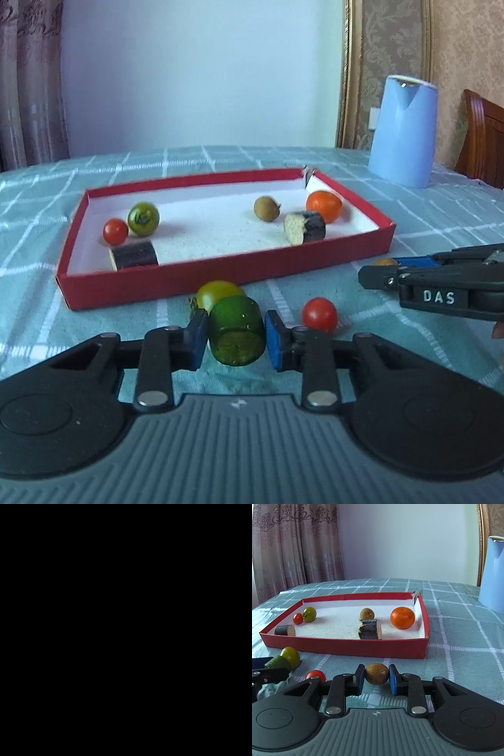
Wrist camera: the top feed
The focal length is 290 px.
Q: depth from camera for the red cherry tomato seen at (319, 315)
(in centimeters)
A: around 18.5 centimeters
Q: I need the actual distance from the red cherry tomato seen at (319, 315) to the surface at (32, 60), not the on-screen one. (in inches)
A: around 54.1 inches
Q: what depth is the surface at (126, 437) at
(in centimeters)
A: around 4.6 centimeters
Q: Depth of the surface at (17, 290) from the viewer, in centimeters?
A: around 19.7 centimeters
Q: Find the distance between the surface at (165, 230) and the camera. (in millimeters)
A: around 303 millimeters
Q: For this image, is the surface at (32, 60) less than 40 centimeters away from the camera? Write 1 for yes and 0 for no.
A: 0
